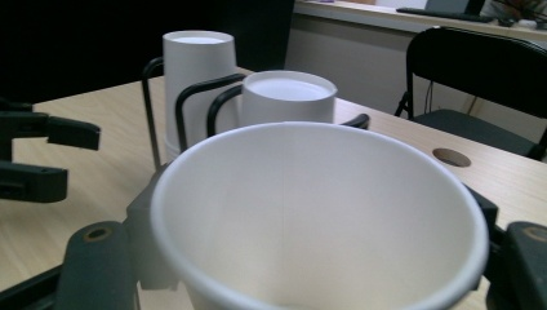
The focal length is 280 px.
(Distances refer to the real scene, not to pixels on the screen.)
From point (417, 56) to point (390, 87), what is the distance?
0.619 meters

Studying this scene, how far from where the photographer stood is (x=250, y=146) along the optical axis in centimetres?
10.0

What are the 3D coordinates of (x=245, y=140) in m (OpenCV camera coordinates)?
(-0.009, -0.005, 0.099)

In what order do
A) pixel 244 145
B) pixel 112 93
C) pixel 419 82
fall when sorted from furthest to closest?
1. pixel 419 82
2. pixel 112 93
3. pixel 244 145

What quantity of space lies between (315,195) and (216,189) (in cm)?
3.6

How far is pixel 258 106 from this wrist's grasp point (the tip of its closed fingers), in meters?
0.053

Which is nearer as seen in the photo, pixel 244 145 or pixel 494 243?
pixel 494 243

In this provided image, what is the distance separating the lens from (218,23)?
122.3 centimetres

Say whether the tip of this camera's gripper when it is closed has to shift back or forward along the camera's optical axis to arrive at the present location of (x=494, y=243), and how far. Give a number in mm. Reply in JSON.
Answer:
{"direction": "back", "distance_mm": 46}

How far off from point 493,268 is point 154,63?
25.3 centimetres

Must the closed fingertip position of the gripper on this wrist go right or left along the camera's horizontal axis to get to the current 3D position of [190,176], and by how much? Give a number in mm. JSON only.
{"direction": "left", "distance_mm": 33}

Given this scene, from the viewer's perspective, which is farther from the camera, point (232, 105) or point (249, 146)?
point (232, 105)

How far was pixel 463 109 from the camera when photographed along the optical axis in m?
1.329

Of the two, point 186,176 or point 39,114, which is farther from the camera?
point 39,114

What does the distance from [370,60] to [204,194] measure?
1.641 metres

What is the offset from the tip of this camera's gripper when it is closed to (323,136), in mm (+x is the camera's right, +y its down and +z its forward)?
(10, -15, -10)

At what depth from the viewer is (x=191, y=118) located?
22.3cm

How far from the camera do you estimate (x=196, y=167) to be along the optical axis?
0.278 ft

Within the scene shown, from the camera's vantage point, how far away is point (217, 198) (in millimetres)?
91

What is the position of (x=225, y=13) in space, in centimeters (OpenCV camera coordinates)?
(-20.7, -62.5, 122.8)

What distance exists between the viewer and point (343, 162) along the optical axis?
100mm

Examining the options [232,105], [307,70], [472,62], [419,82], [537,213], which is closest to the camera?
[232,105]

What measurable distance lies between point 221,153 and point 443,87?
1.544 meters

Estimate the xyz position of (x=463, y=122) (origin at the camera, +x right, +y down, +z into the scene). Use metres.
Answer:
(0.738, -0.129, 1.070)

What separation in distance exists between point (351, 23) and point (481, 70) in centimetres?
90.2

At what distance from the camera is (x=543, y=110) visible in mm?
703

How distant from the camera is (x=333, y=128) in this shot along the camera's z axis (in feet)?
0.331
